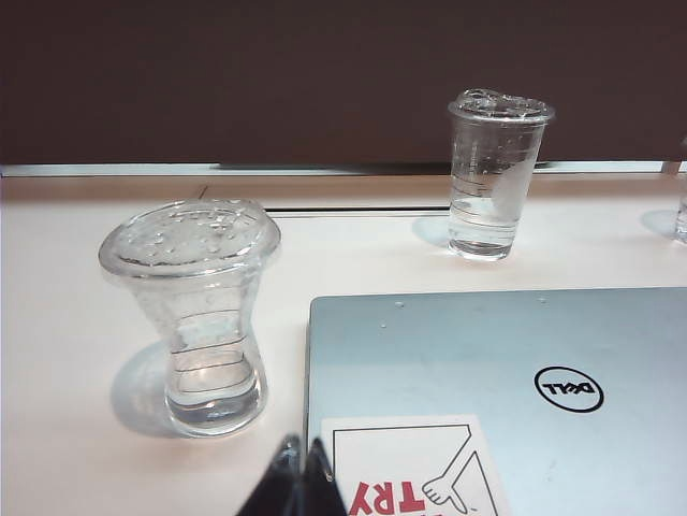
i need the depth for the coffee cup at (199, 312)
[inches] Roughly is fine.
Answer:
10 in
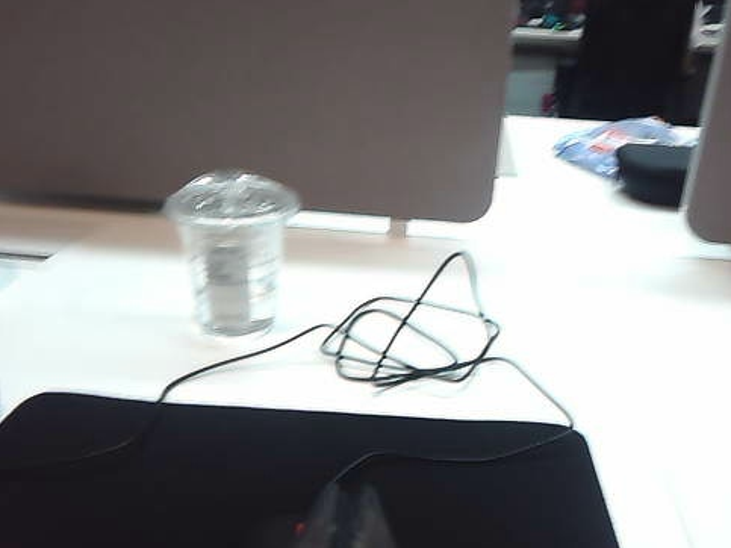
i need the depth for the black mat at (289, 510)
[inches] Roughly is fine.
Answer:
15 in
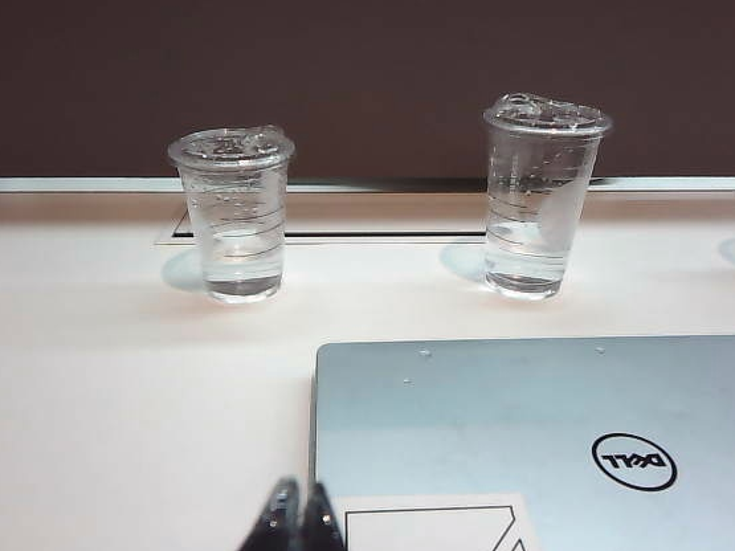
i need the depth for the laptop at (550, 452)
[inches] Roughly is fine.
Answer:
12 in
